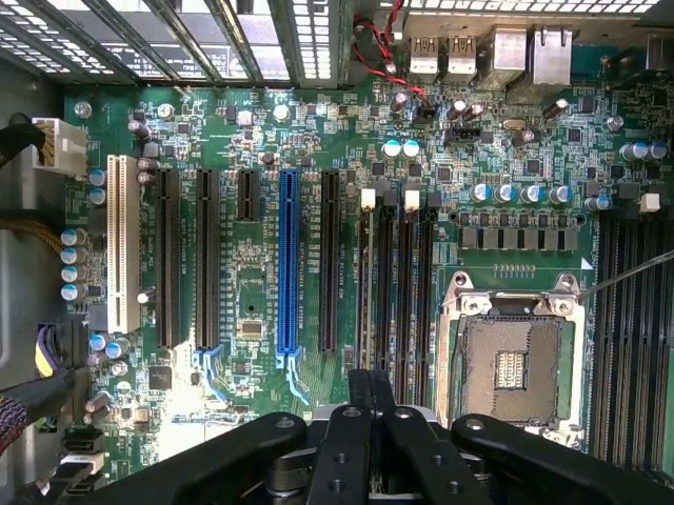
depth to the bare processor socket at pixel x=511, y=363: 21.3 cm
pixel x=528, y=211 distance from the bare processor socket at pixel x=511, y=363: 7.9 cm
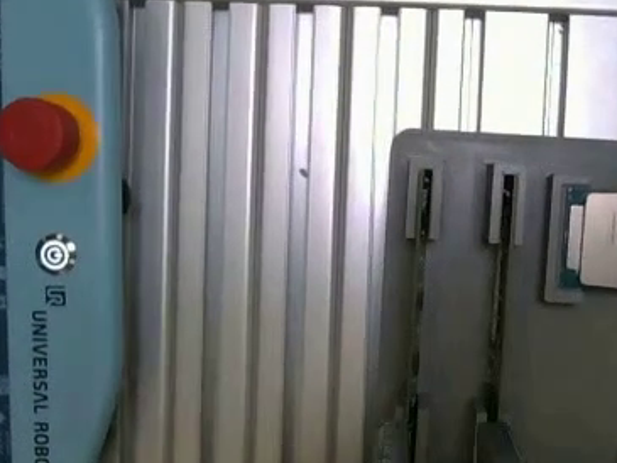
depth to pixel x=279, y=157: 32.2 cm
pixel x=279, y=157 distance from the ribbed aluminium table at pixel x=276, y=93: 3.0 cm
